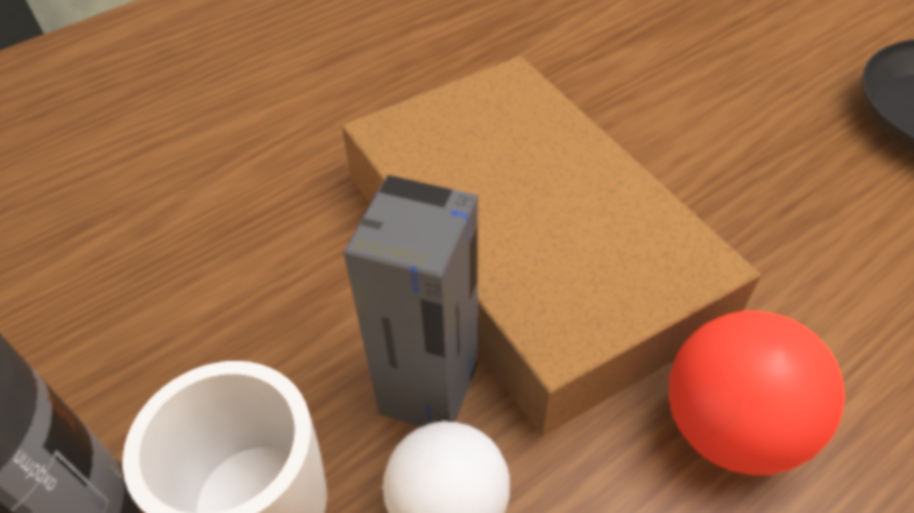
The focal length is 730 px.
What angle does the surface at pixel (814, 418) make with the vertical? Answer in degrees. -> About 39 degrees.
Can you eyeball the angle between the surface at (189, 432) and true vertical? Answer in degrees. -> About 3 degrees.
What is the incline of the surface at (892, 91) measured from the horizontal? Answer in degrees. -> About 0 degrees.
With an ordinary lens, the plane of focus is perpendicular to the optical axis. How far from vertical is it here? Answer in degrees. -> About 50 degrees.
